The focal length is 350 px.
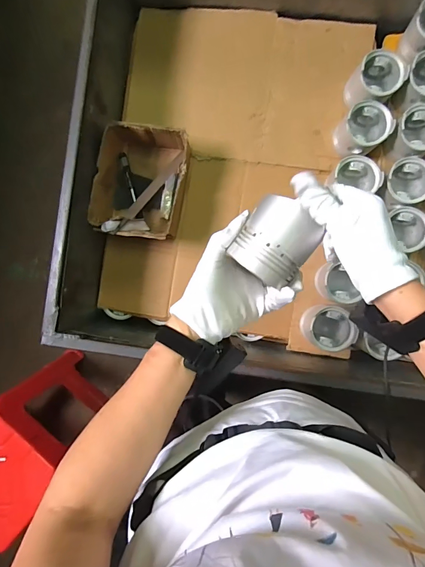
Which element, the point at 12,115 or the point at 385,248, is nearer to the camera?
the point at 385,248

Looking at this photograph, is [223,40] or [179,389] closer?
[179,389]

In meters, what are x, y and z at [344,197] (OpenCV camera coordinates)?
(0.133, -0.086, 0.353)

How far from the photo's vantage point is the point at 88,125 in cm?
64.4

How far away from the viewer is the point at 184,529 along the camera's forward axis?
0.297 meters

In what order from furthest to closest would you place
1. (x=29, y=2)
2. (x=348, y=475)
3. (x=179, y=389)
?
(x=29, y=2) > (x=179, y=389) > (x=348, y=475)

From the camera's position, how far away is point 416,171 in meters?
0.649

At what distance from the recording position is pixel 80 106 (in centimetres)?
61.4

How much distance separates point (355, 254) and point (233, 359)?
0.188 meters

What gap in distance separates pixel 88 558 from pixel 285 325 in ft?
1.779

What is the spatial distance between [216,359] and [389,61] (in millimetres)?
643

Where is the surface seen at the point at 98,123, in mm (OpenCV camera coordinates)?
(-219, -307, 677)

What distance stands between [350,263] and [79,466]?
31.8 cm

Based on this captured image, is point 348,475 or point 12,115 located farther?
point 12,115

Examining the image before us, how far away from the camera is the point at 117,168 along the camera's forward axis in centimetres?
74.1

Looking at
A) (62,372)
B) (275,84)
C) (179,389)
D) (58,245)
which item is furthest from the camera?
(62,372)

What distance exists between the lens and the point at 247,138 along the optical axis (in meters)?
0.749

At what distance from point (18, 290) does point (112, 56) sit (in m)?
1.189

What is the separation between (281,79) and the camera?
2.443ft

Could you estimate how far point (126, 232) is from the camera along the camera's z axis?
2.256ft

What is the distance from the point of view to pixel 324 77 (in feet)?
2.399

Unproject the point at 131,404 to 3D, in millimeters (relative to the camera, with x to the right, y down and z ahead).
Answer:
(-81, 122, 355)

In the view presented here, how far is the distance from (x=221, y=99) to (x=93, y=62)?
0.865 feet
